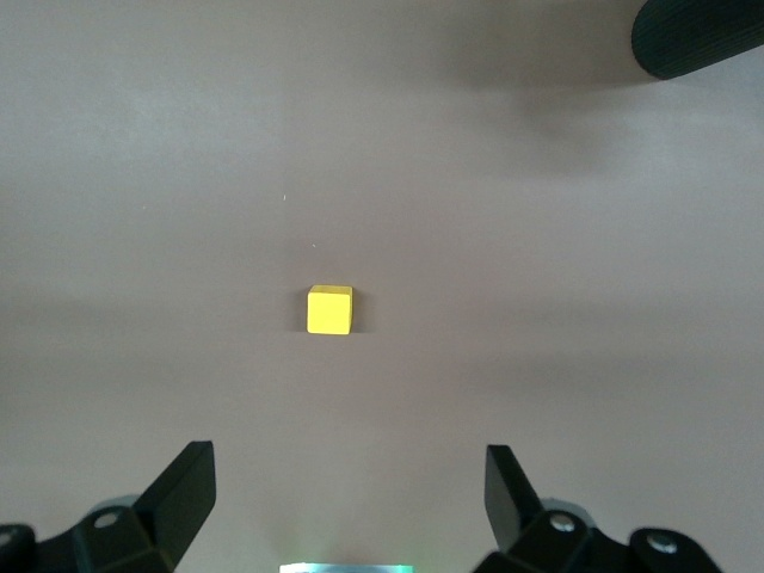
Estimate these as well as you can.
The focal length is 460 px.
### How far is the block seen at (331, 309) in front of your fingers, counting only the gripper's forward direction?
378 mm

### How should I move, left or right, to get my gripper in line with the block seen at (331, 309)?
left

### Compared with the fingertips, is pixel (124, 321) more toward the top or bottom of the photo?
top

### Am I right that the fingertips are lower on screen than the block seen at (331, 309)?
yes

